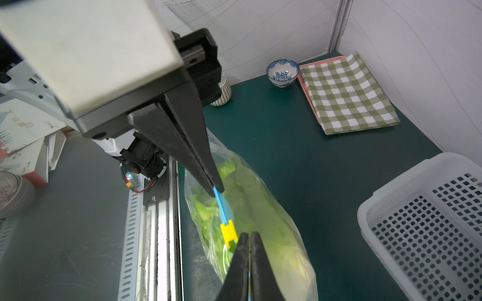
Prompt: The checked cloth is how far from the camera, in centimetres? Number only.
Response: 57.4

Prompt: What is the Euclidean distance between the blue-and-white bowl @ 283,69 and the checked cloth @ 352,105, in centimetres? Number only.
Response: 27.9

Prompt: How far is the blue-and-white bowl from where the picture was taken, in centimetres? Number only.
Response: 66.9

